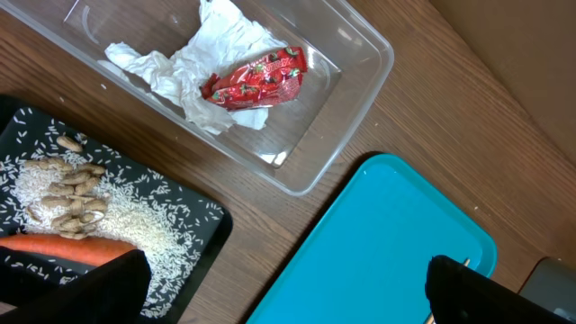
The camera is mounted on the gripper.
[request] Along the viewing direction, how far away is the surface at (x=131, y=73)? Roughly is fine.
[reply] 33 cm
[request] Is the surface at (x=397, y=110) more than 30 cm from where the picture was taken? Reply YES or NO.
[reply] YES
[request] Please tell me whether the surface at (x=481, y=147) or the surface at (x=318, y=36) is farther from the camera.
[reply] the surface at (x=481, y=147)
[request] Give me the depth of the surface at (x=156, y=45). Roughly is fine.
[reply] 33 cm
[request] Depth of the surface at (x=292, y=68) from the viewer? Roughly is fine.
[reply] 32 cm
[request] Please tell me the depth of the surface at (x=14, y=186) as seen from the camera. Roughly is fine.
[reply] 31 cm
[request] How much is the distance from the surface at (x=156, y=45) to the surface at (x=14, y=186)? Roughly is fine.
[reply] 21 cm
